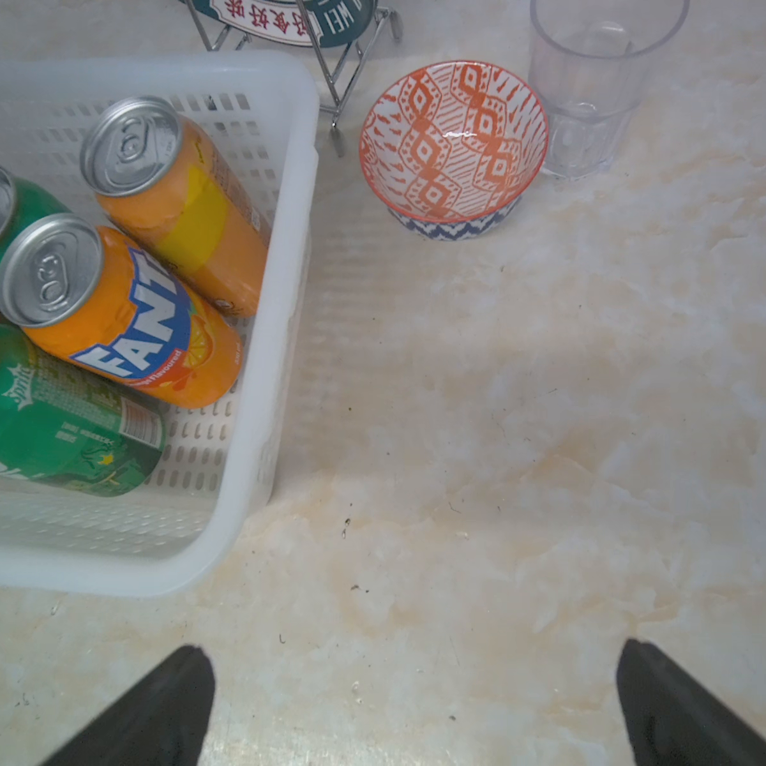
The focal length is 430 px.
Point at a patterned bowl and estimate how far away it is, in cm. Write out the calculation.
Location: (456, 126)
Opposite edges: (381, 97), (521, 192)
Size in the image = sqrt((521 - 381)**2 + (192 - 97)**2) = 169 px
True size ~ 10.9 cm
Distance from the camera = focal length * true size / size in the image = 430 * 10.9 / 169 = 27.7 cm
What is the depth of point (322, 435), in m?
0.281
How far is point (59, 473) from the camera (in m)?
0.221
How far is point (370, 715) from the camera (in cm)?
23.7
